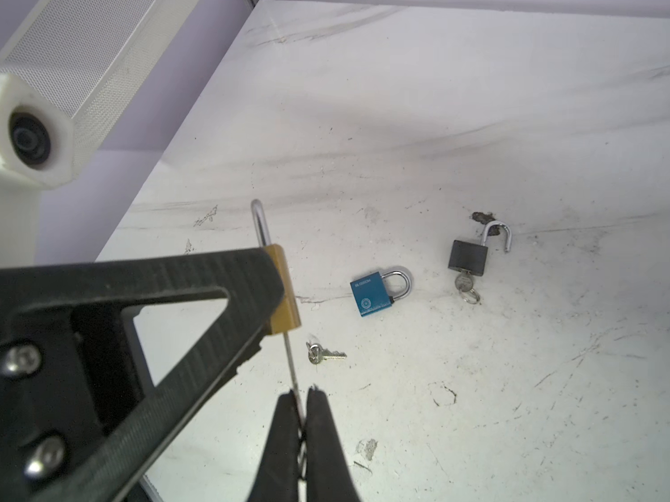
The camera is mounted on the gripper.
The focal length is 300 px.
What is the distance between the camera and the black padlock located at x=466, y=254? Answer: Approximately 12.1 in
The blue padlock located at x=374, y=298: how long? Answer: Approximately 2.5 in
